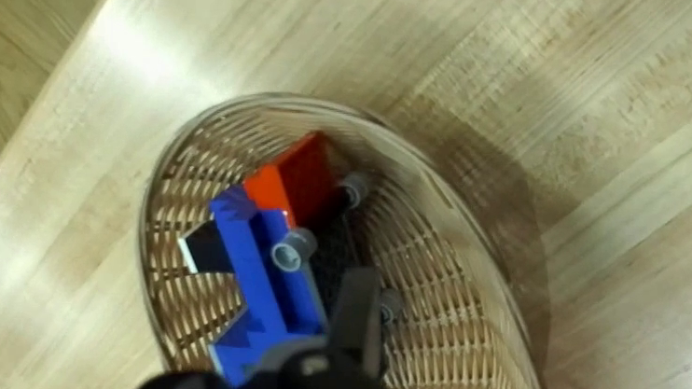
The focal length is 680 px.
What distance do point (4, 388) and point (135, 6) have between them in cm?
26.3

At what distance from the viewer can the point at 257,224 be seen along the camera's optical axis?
255mm

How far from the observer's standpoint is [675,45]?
23.2 centimetres

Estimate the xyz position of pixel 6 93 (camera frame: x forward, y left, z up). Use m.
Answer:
(0.811, 0.365, 0.109)

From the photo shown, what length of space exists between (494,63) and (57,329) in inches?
11.54

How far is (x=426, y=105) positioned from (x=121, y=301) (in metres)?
0.206

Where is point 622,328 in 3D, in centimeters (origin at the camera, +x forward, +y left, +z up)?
(26.9, -11.4, -5.6)

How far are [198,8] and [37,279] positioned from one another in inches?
7.47

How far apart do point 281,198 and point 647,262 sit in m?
0.144

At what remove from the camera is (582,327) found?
0.276 m

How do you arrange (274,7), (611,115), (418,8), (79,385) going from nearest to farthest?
(611,115) → (418,8) → (274,7) → (79,385)

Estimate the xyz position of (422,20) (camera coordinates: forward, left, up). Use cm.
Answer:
(26.9, -3.1, 6.8)

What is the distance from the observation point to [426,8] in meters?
0.268

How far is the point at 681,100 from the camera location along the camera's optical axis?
0.774 ft

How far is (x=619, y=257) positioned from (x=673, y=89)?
0.069m

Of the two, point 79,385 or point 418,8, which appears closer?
point 418,8

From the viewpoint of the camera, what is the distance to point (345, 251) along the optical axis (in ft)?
0.964

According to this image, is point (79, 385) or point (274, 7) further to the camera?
point (79, 385)

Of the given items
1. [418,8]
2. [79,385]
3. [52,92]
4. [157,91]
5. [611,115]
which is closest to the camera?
[611,115]

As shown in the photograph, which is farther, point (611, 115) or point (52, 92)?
point (52, 92)

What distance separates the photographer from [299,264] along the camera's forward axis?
0.254 meters

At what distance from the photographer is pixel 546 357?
288 mm

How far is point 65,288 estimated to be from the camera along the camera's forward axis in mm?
397
